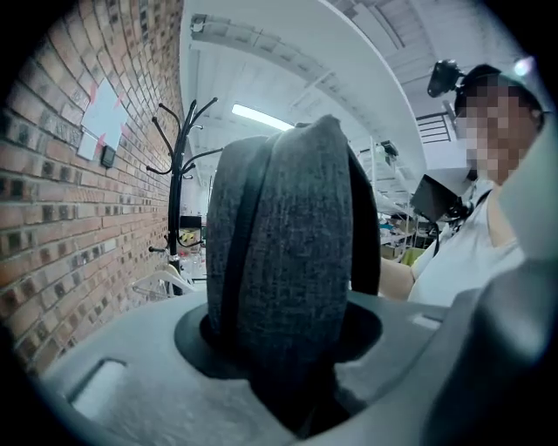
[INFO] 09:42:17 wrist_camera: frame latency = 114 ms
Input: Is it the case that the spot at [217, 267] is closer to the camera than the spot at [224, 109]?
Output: yep
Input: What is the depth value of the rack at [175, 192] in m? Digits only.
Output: 0.47
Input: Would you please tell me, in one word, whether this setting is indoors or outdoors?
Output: Indoors
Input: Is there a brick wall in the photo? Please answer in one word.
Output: Yes
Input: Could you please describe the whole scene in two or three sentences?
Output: A dark grey fabric bag stands upright in the middle of a fisheye view, with parts of a gripper at the edges. To the left there is a brick wall with paper taped to it and a black coat stand, and to the right is a person in a white top and dark cap. A long ceiling light shines overhead.
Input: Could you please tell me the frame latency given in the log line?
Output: The frame latency is 114 ms.
